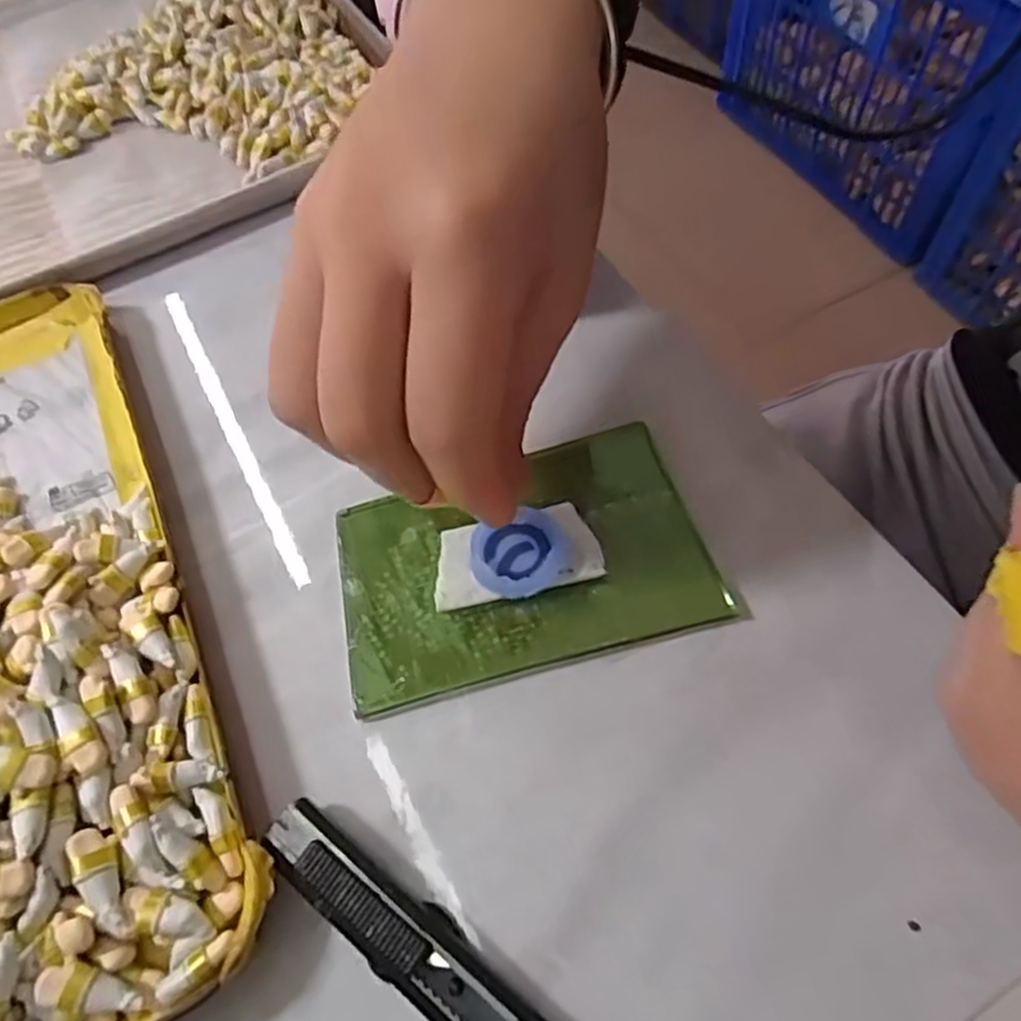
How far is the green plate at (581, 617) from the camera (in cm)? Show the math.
Opposite edges: (344, 626), (697, 529)
True size ≈ 10.6 cm
Size in the image = √((697 − 344)² + (626 − 529)²) = 366 px
Focal length ≈ 710 px
Distance = focal length × true size / size in the image = 710 × 10.6 / 366 = 20.6 cm
